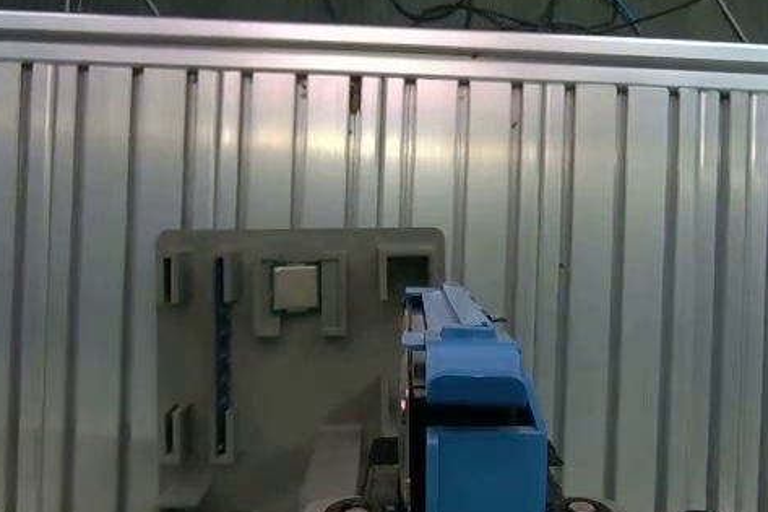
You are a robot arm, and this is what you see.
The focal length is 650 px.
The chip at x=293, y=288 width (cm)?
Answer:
3.2 cm
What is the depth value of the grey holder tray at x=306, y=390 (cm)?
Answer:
46.4 cm
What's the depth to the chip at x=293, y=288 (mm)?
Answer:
456 mm
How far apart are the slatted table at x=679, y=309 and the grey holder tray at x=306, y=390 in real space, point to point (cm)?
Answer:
28.4 cm
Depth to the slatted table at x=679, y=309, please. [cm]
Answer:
48.3 cm
